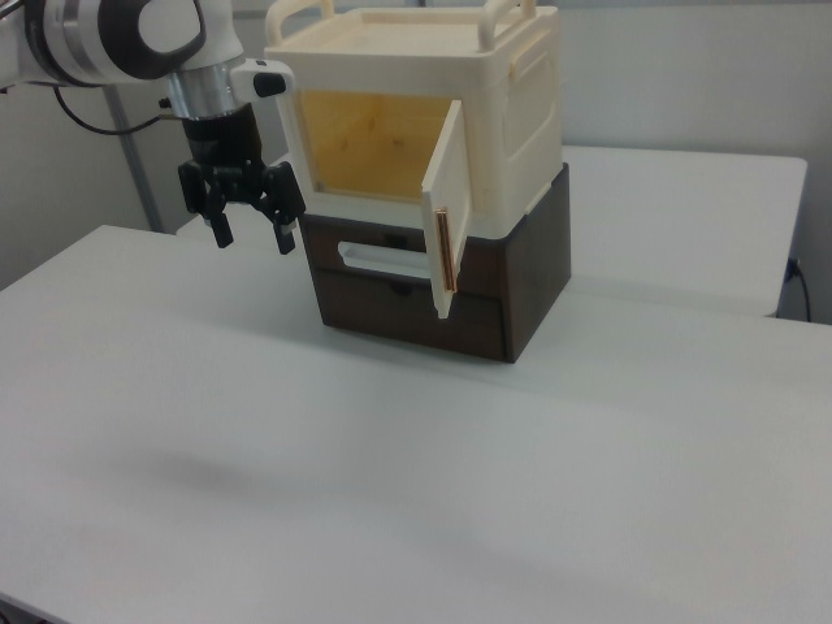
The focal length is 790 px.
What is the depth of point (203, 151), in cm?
82.9
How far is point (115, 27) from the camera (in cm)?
67.4
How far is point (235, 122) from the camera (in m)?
0.82
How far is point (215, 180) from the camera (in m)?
0.87
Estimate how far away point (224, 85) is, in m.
0.79
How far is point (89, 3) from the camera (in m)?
0.68
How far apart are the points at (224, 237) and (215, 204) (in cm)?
5.3
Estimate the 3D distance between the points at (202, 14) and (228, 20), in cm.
3.8
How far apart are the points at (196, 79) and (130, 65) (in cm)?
9.3
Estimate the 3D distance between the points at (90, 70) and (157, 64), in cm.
6.2
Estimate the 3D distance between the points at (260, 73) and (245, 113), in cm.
4.8
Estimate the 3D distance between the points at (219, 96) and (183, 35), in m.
0.08
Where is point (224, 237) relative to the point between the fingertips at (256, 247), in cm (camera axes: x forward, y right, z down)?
1.3, -4.1, -1.3
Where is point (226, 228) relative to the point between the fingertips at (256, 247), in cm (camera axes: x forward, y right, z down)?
1.5, -3.9, -2.4
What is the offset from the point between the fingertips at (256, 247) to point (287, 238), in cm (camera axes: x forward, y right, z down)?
-4.1, 4.3, -0.7
